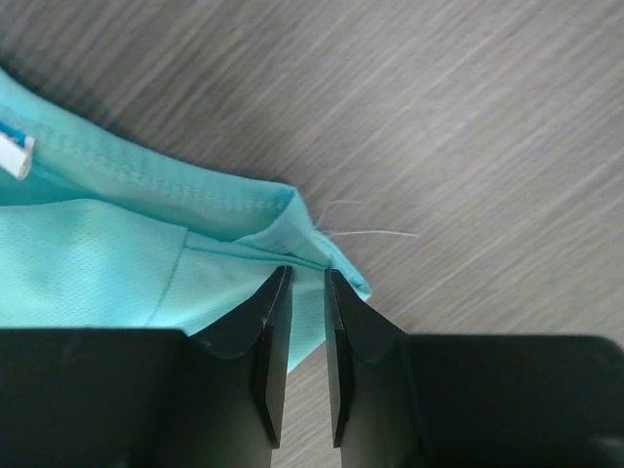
In camera coordinates, pixel (516, 274) has a depth of 166 mm.
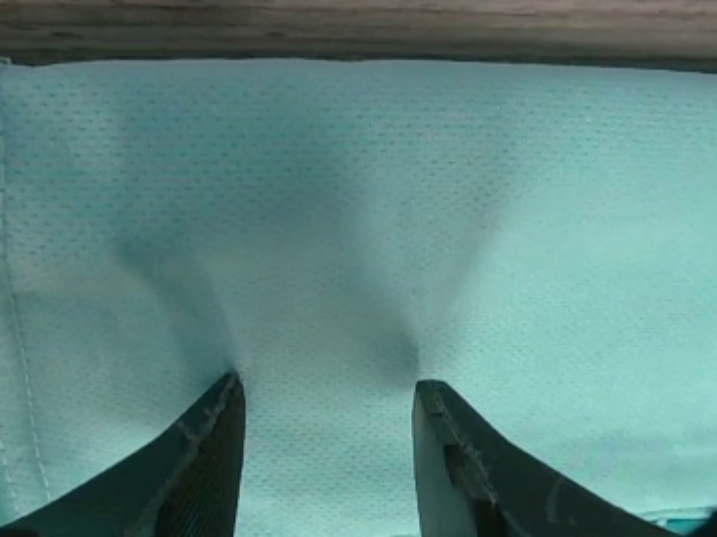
In camera coordinates, pixel (702, 82) has a depth of 133 mm.
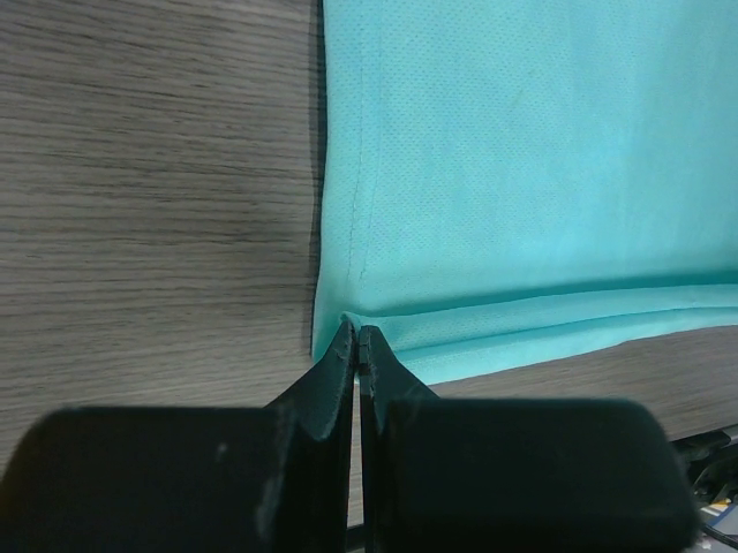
In camera coordinates, pixel (6, 134) has a depth of 106 mm.
